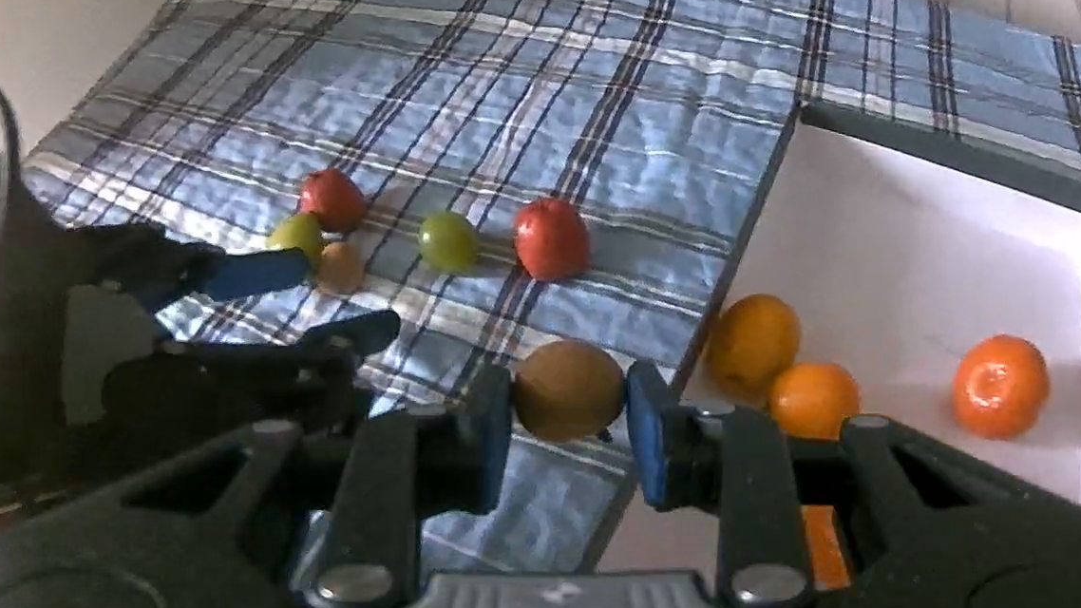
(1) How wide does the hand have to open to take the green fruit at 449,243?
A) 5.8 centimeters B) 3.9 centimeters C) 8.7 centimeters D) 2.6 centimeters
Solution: D
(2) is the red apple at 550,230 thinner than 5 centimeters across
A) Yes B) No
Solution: A
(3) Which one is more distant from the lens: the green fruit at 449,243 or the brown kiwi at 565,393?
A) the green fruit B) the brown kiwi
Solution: A
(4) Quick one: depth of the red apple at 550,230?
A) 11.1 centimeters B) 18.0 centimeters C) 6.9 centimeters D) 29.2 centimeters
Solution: D
